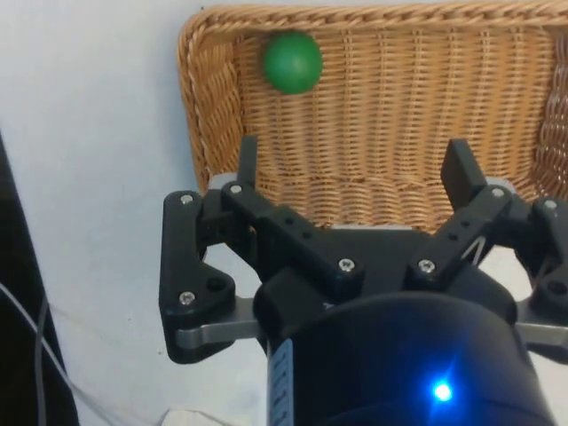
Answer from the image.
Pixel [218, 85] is 3 cm above the table.
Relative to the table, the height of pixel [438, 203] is 3 cm.
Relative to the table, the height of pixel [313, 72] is 4 cm.
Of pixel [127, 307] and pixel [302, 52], pixel [127, 307] is lower.
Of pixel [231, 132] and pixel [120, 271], pixel [231, 132] is higher.
